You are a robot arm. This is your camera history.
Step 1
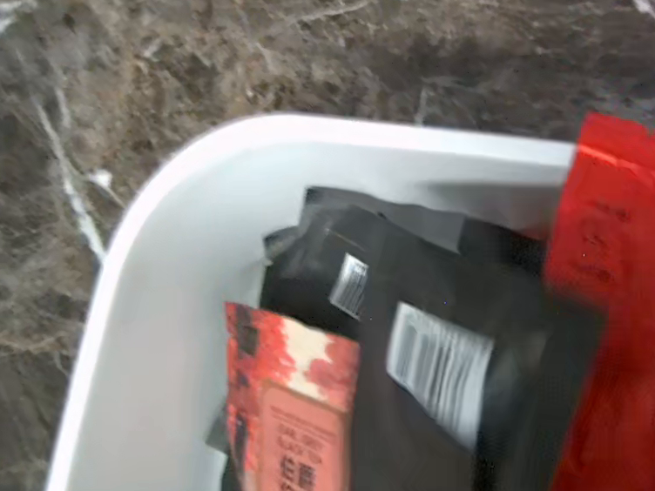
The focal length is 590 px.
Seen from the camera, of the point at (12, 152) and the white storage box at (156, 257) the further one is the point at (12, 152).
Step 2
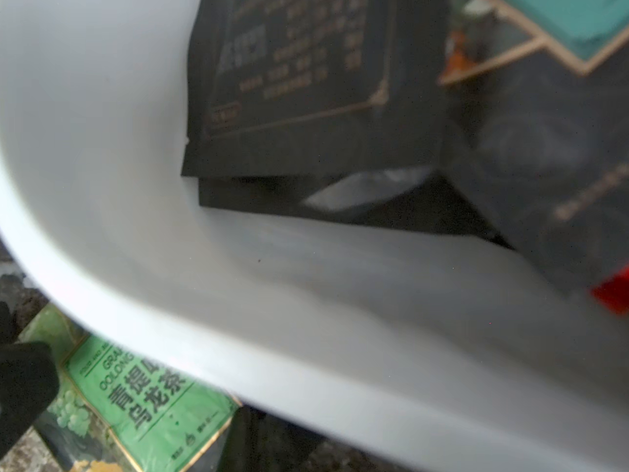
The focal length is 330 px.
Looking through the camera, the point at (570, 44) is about 2.2 inches away.
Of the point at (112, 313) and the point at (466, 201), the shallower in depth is the point at (112, 313).
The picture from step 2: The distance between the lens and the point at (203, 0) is 3.4 inches.
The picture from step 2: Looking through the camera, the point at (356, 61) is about 2.5 inches away.
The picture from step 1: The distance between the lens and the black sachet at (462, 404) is 4.9 inches.
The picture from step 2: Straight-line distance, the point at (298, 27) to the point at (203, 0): 1.5 inches.
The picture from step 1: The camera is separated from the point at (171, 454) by 8.0 inches.
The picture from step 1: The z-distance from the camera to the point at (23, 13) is 11.9 inches.
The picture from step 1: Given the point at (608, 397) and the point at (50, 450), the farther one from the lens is the point at (50, 450).
